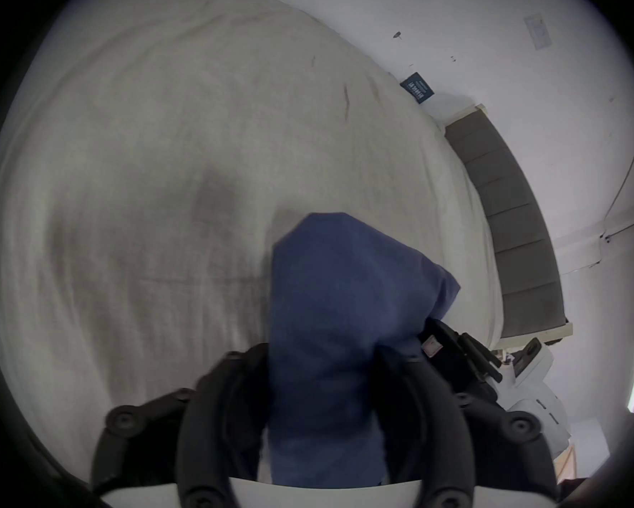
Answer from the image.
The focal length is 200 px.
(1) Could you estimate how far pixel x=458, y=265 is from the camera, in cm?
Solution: 35.3 cm
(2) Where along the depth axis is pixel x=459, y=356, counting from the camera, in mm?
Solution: 148 mm
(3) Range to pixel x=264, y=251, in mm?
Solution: 118 mm
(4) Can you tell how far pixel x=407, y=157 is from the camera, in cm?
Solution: 30.8 cm
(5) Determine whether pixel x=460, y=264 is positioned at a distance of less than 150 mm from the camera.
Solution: No
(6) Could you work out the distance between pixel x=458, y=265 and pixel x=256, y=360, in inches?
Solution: 16.4 in
